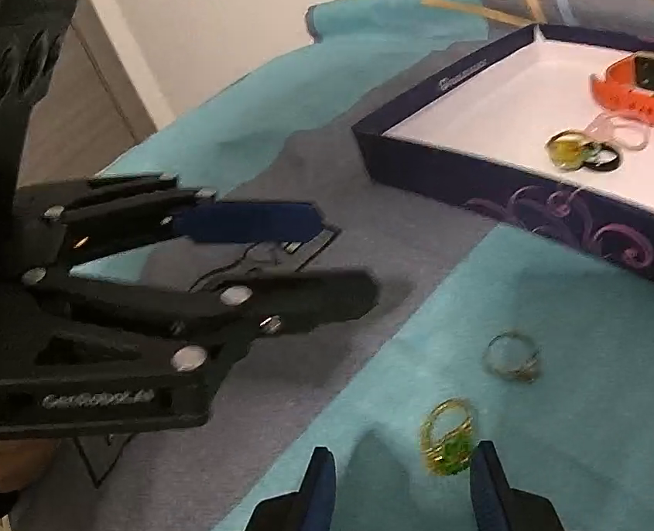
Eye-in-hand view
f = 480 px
**Question:** closer one? the spot at pixel (354, 354) / the spot at pixel (602, 347)
**Answer:** The spot at pixel (602, 347)

**Question:** Give the depth of the spot at pixel (386, 400) relative to the camera.
**Answer:** 147 millimetres

**Question:** Estimate how far from the lens the spot at pixel (615, 23) is.
**Answer:** 290 millimetres

**Question:** How far apart, point to point, are the spot at pixel (602, 347) and the spot at pixel (386, 400)?
**Answer:** 72 millimetres

**Question:** How far is the spot at pixel (649, 70) from me, looking through this camera?
**Answer:** 223 millimetres

**Question:** How do the spot at pixel (195, 25) and the spot at pixel (34, 419) compare, which is closer to the camera?
**Answer:** The spot at pixel (34, 419)

**Question:** In the actual world, the spot at pixel (649, 70) is how far from the spot at pixel (354, 354)?
**Answer:** 246 millimetres

